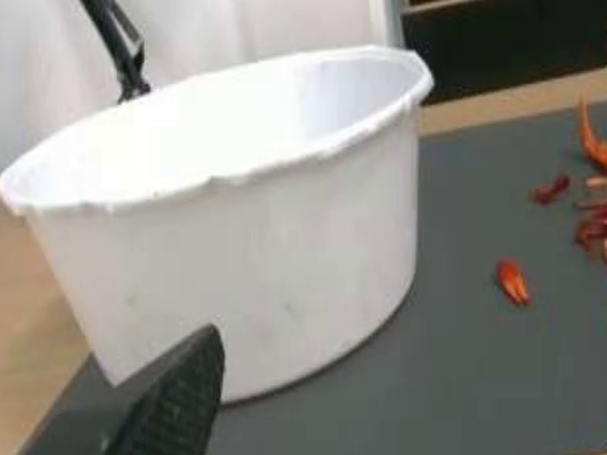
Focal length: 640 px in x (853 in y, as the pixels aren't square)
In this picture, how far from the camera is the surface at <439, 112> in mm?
678 mm
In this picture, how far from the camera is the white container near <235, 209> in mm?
301 mm
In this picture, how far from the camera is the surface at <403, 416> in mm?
286 mm
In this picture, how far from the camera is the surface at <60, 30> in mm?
938 mm
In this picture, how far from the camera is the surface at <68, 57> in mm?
948 mm
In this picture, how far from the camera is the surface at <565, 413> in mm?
253 mm
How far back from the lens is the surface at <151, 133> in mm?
489 mm
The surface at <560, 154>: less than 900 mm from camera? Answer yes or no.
Yes
